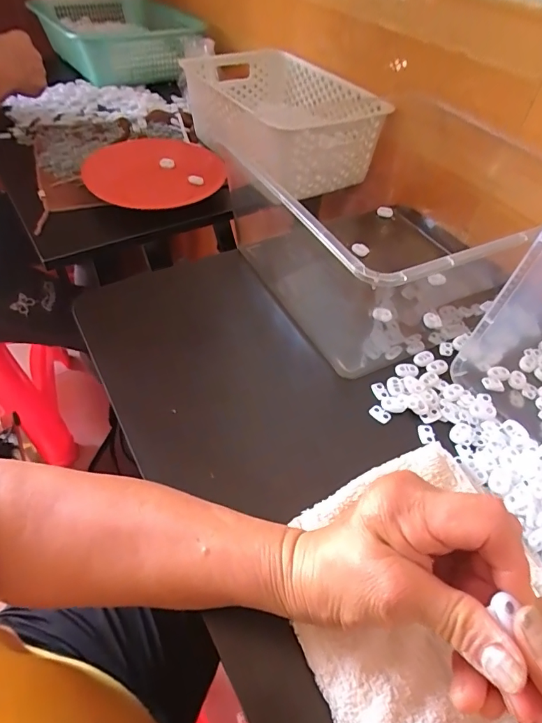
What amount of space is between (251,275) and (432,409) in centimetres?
25.8

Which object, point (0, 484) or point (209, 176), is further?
point (209, 176)

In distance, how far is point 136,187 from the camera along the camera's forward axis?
26.79 inches

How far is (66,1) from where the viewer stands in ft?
3.185

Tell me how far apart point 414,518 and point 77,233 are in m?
0.525

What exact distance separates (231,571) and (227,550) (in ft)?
0.038

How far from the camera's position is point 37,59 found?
0.574 metres

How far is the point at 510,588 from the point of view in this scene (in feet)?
0.648

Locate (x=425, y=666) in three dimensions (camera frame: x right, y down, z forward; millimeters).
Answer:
(92, 181, 254)

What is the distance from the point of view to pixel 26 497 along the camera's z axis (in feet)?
0.877

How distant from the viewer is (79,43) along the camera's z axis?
0.757m

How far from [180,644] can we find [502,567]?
36.8cm

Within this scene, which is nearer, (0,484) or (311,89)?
(0,484)

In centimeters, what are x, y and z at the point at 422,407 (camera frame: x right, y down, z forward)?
(13.7, 4.1, 39.0)

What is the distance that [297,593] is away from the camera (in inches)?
9.02

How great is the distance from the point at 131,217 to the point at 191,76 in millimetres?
333

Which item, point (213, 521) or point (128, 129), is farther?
point (128, 129)

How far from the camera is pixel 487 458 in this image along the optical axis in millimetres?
361

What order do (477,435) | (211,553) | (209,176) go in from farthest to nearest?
1. (209,176)
2. (477,435)
3. (211,553)

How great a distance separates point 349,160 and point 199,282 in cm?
30.3

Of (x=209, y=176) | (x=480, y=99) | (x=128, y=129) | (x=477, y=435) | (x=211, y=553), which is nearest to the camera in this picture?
(x=211, y=553)

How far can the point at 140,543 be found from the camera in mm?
253

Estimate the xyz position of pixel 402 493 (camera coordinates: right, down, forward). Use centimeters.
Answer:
(6.5, 6.5, 21.0)
